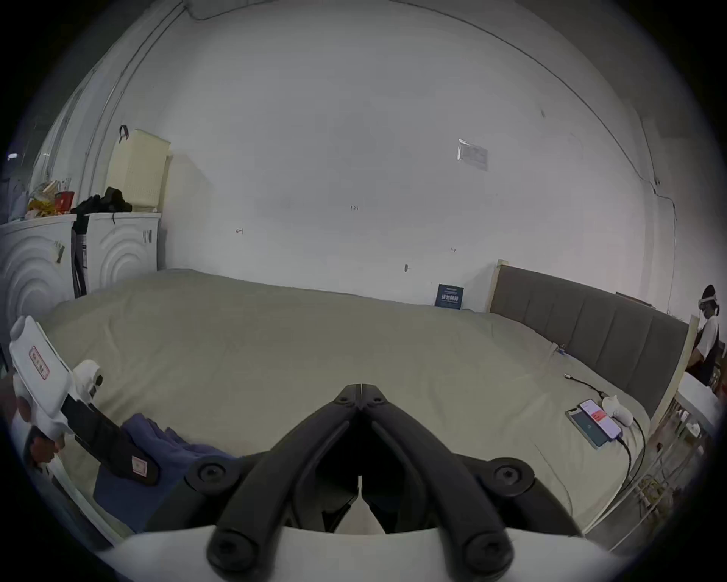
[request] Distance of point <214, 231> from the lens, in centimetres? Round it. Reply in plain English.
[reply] The camera sees point <214, 231> at a depth of 106 centimetres.
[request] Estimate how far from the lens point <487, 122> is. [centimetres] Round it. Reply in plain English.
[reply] Measured from the camera, point <487, 122> is 100 centimetres away.
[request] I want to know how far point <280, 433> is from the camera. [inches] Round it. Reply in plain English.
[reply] Point <280, 433> is at a depth of 10 inches.
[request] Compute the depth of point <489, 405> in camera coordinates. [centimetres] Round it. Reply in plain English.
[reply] The distance between the lens and point <489, 405> is 37 centimetres.
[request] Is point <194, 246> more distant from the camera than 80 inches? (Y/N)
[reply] N
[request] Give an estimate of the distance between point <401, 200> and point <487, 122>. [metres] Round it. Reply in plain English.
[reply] The distance of point <401, 200> from point <487, 122> is about 0.91 metres.
